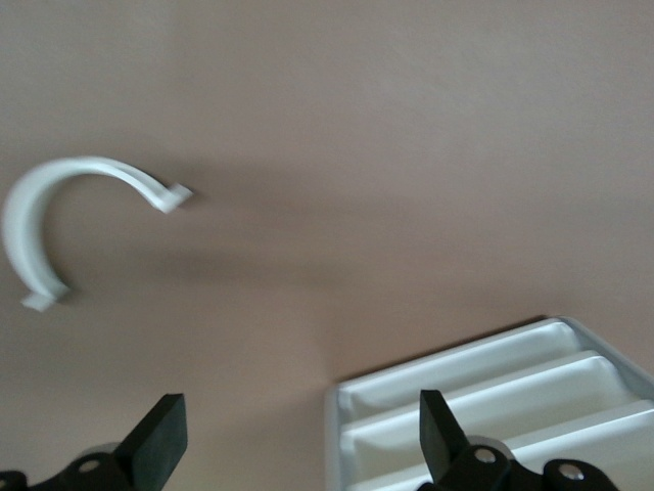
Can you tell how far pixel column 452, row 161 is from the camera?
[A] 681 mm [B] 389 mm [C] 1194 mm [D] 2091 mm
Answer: [B]
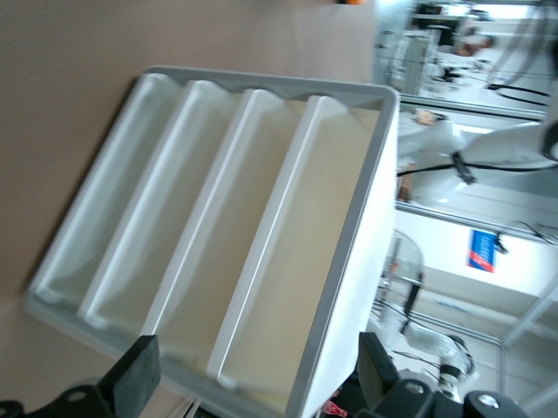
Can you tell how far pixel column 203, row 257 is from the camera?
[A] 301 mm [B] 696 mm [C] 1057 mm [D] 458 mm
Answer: [A]
